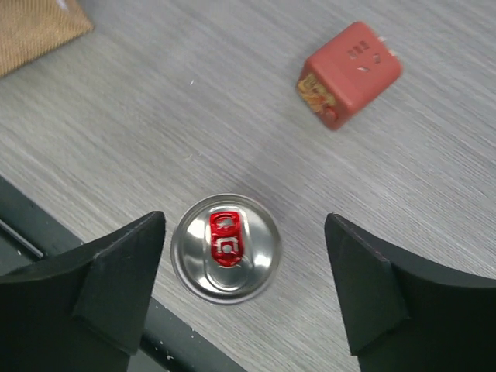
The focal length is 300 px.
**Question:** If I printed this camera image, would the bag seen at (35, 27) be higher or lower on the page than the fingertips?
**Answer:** The bag seen at (35, 27) is higher in the camera image.

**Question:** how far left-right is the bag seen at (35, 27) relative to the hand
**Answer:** I'd say 18.5 cm to the left.

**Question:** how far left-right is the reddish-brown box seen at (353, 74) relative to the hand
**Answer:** I'd say 8.0 cm to the right.

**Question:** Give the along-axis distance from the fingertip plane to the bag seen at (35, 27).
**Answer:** Something like 19.1 cm.

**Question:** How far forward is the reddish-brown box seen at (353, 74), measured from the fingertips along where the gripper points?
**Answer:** 12.8 cm more.

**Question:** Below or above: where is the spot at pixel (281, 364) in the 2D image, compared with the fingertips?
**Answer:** In the 2D image, the spot at pixel (281, 364) is below the fingertips.

